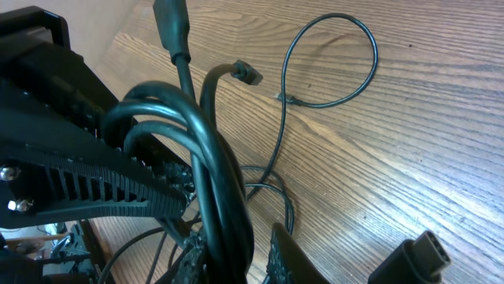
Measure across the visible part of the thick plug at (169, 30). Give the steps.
Actual span ≈ 1.1 cm
Opposite edges: (159, 33), (189, 27)
Apparent span = √((189 - 159)² + (33 - 27)²) = 31 px
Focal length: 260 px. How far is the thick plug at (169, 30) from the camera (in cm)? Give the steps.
Depth = focal length × actual span / apparent span = 260 × 1.1 / 31 = 9.2 cm
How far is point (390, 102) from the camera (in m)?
0.27
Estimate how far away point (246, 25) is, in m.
0.44
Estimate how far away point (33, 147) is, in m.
0.08
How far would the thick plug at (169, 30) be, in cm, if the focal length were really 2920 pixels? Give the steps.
Depth = focal length × actual span / apparent span = 2920 × 1.1 / 31 = 103.6 cm
